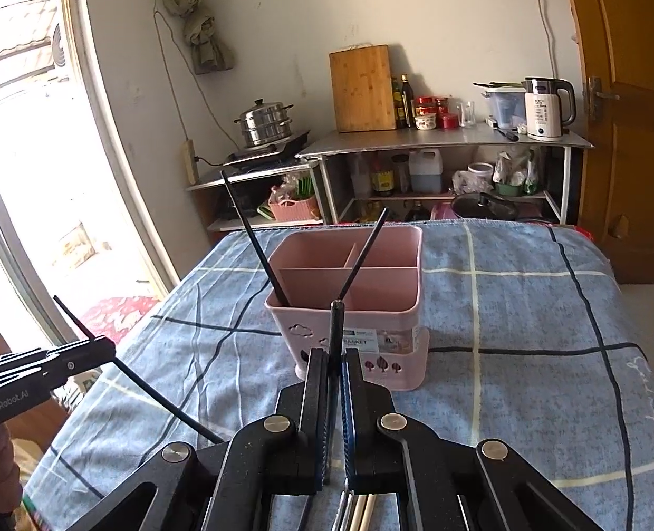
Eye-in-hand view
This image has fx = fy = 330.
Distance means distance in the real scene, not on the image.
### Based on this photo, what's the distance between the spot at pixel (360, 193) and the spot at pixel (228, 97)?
Straight line: 102.1 centimeters.

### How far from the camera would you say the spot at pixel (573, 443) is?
Looks like 19.6 centimeters.

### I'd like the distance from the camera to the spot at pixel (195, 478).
Somewhere near 6.1 centimeters.

